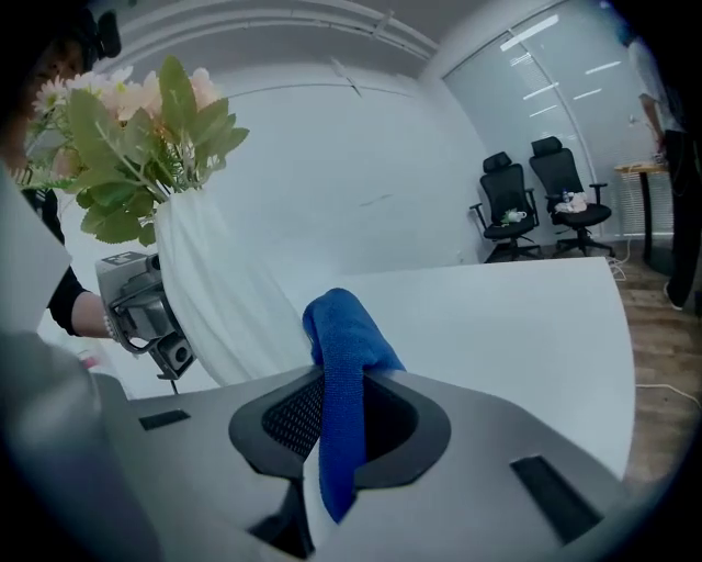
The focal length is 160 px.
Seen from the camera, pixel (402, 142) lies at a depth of 1063 millimetres.
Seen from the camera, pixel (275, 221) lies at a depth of 736 millimetres.
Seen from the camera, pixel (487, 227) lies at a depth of 1391 millimetres.
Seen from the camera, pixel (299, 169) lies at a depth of 772 millimetres.
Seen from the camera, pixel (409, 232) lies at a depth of 1079 millimetres.
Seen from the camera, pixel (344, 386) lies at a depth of 75 millimetres.
